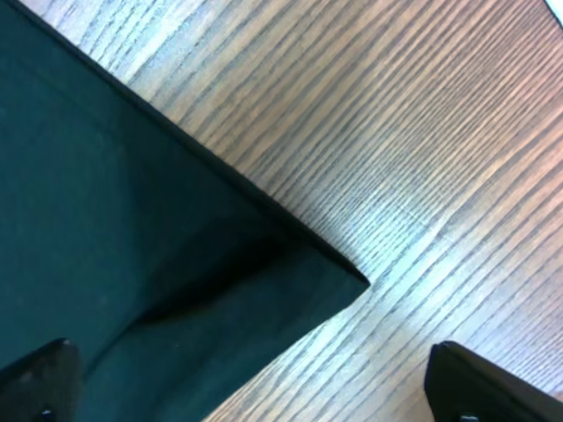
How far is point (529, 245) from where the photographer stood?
0.772ft

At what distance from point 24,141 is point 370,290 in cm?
19.0

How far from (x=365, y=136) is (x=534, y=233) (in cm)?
11.4

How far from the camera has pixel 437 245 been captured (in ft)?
0.744

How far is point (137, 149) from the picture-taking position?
0.612 feet

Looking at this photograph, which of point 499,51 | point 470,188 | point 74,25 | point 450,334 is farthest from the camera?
point 450,334

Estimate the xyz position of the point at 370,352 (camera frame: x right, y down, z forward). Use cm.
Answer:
(5.2, 8.3, 24.4)

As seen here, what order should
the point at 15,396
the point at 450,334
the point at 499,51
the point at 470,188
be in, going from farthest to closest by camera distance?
the point at 450,334 → the point at 470,188 → the point at 499,51 → the point at 15,396

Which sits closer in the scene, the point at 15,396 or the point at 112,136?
the point at 15,396

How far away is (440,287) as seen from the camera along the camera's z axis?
0.236m

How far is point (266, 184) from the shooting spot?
0.661 ft

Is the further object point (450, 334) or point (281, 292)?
point (450, 334)

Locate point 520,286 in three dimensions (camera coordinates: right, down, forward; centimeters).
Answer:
(13.8, 4.4, 24.4)

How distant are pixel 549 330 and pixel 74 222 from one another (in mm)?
280

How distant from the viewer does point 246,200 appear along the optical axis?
0.203 metres

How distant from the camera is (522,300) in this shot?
9.73 inches

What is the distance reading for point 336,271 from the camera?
216 millimetres

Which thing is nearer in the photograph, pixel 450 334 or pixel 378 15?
pixel 378 15

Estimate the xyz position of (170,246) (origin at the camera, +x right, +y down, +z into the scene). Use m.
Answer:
(-0.056, 0.018, 0.204)

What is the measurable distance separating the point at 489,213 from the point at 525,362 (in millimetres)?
109

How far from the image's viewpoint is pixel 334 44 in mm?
185

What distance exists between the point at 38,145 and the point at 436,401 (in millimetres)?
184

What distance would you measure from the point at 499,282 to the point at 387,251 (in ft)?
0.237
